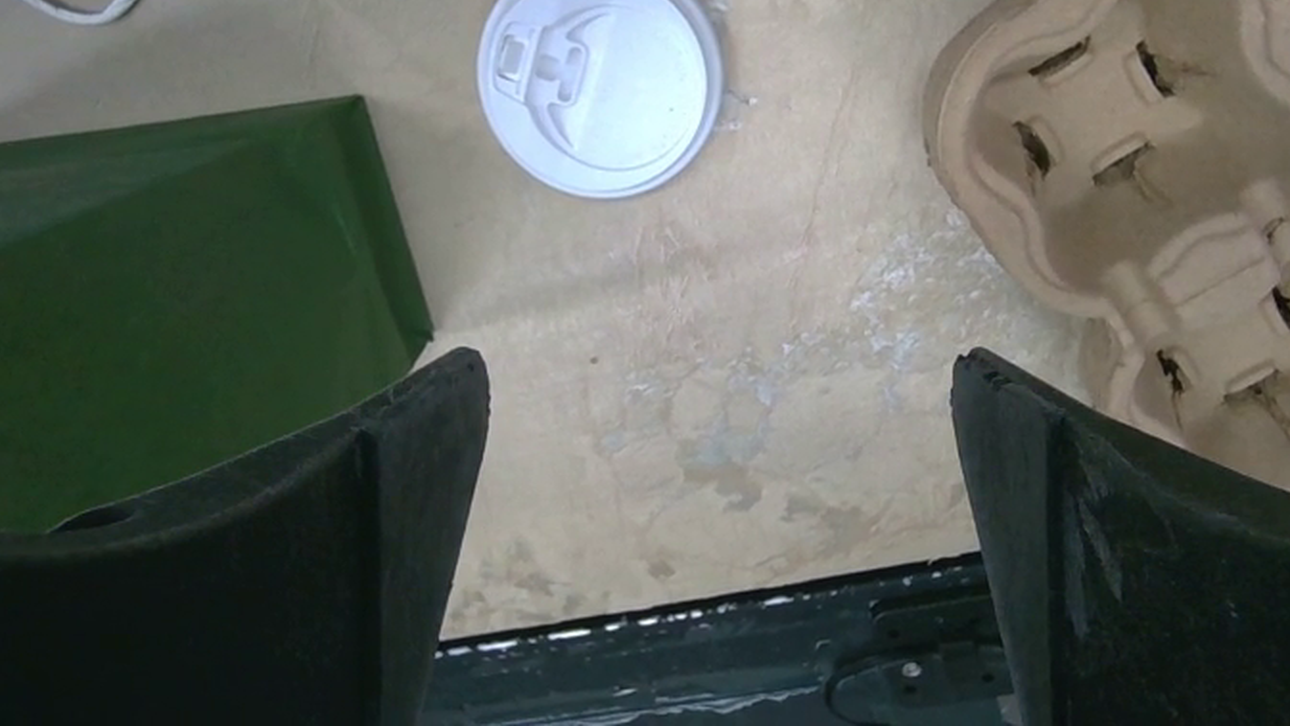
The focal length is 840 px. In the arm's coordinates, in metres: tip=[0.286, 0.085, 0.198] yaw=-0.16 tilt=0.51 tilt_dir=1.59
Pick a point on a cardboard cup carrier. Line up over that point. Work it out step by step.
Cardboard cup carrier: at (1195, 217)
Going straight down, the gripper lands at: (773, 130)
Offset right in the picture ≈ 0.135 m
Offset up in the picture ≈ -0.011 m
Picture right, in the arm's axes = (cos(yaw), sin(yaw)) = (cos(-0.16), sin(-0.16)) = (0.987, -0.159)
Picture up, in the arm's axes = (-sin(yaw), cos(yaw)) = (0.159, 0.987)
Move = offset right × picture right + offset up × picture up = 0.135 × (0.987, -0.159) + (-0.011) × (0.159, 0.987) = (0.131, -0.032) m
Goal = tip + move = (0.286, 0.085) + (0.131, -0.032) = (0.417, 0.053) m
Distance to move = √(0.131² + (-0.032)²) = 0.135 m
Lined up already (within 0.02 m)? 0.135 ≥ 0.02, so no
